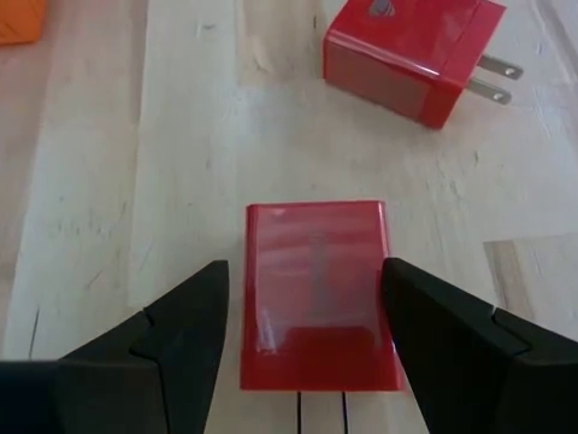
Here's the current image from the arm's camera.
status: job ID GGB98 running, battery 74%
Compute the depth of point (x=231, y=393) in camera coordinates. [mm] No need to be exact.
Roughly 130 mm

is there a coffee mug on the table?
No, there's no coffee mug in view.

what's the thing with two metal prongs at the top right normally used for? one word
Charging

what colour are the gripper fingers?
The gripper fingers are black.

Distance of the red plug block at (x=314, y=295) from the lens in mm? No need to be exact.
Roughly 121 mm

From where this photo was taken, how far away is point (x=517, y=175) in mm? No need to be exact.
Roughly 152 mm

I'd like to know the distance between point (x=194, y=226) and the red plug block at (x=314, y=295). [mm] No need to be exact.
Roughly 58 mm

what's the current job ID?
The job ID is GGB98.

